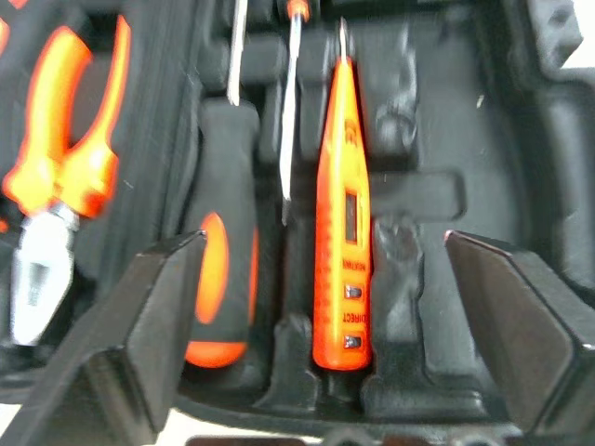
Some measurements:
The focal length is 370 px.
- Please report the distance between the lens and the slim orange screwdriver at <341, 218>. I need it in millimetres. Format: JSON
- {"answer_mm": 125}
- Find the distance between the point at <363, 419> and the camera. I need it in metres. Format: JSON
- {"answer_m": 0.109}
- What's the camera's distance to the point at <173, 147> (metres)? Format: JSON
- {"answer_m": 0.149}
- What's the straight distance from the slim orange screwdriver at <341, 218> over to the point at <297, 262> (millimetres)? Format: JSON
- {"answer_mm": 24}
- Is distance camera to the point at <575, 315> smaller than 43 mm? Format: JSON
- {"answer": false}
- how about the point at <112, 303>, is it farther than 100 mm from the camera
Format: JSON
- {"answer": false}
